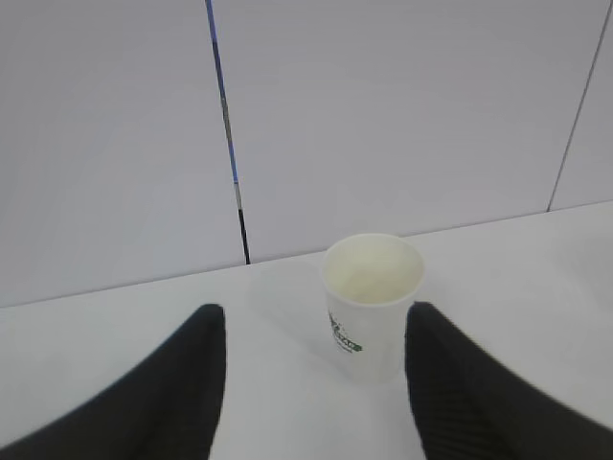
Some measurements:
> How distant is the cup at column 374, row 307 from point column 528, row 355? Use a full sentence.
A string stretched from point column 528, row 355 to the cup at column 374, row 307 would measure 19.6cm.
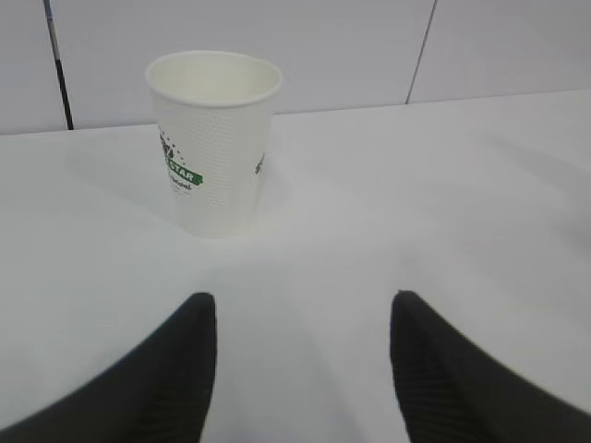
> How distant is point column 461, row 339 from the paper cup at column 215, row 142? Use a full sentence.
A string stretched from the paper cup at column 215, row 142 to point column 461, row 339 would measure 21.6cm.
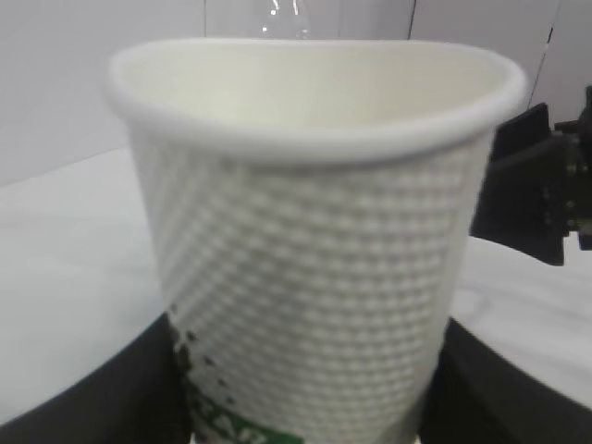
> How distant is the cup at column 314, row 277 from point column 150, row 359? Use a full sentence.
A string stretched from point column 150, row 359 to the cup at column 314, row 277 would measure 4.3cm.
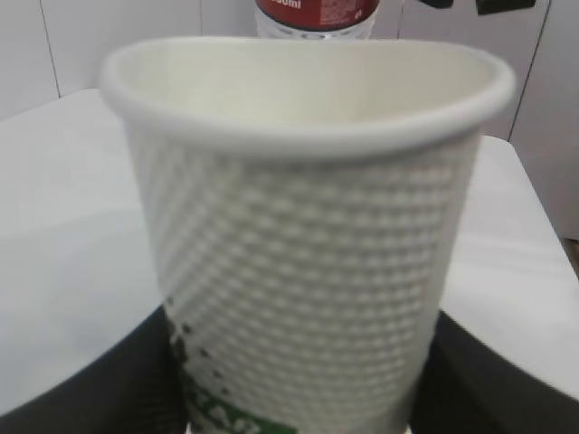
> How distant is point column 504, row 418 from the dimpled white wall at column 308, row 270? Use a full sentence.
A string stretched from the dimpled white wall at column 308, row 270 to point column 504, row 418 would measure 3.5cm.
